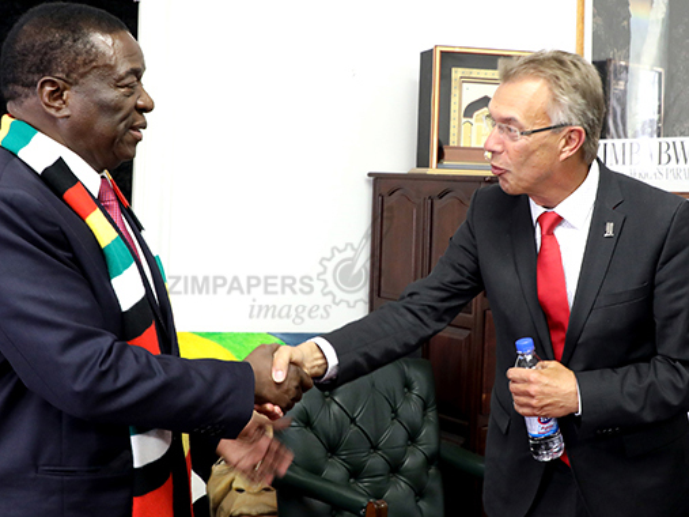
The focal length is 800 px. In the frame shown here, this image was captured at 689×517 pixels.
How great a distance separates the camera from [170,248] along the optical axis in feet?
11.7

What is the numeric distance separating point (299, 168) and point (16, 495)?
253cm

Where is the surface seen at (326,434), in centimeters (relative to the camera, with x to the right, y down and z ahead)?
(-7, 68, 309)

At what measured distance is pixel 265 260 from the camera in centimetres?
373

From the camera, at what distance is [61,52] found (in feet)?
4.92

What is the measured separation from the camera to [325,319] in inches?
153

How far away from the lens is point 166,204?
3.52 meters

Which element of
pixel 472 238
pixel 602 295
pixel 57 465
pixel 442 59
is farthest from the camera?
pixel 442 59

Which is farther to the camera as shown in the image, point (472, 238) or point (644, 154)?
point (644, 154)

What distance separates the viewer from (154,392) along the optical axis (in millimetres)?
1448

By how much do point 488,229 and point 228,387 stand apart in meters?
0.98

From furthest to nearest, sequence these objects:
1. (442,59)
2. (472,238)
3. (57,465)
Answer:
(442,59) > (472,238) > (57,465)

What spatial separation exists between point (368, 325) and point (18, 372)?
1171mm

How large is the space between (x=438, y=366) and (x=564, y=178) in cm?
164

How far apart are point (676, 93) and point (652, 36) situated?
282mm

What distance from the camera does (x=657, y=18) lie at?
12.0 feet

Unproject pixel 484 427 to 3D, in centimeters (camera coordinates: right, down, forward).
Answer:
(58, 70, 331)

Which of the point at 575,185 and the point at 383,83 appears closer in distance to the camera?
the point at 575,185

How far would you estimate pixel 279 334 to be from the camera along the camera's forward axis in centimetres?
378

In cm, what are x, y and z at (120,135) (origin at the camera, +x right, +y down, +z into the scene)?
(-45, -25, 161)

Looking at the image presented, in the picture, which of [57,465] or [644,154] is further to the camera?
[644,154]

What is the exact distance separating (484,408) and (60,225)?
7.43ft

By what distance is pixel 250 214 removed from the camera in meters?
3.69
